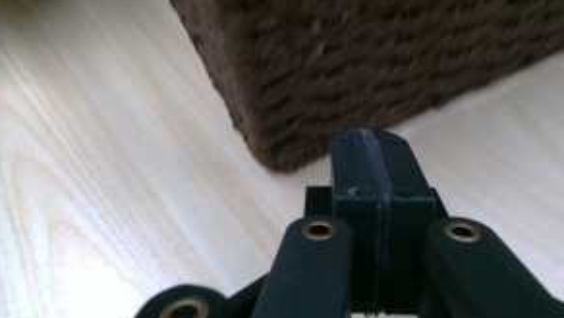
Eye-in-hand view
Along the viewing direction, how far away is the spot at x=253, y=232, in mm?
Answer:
165 mm
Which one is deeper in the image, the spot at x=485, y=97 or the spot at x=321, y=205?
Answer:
The spot at x=485, y=97
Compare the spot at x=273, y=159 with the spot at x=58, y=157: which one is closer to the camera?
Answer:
The spot at x=273, y=159
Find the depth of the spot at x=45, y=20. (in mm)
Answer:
252 mm
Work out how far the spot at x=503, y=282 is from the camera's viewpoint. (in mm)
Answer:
57 mm
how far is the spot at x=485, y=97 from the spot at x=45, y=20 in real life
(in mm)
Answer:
248 mm
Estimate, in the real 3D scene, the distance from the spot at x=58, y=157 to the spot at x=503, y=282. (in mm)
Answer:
190 mm
